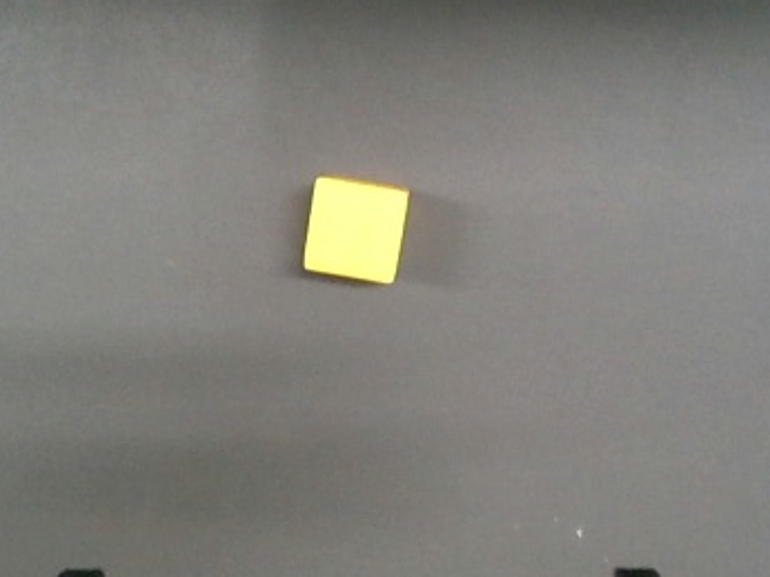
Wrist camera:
### For my lab report, what is the width of the block?
approx. 4.9 centimeters

### Depth to the block, please.
approx. 46.1 centimeters

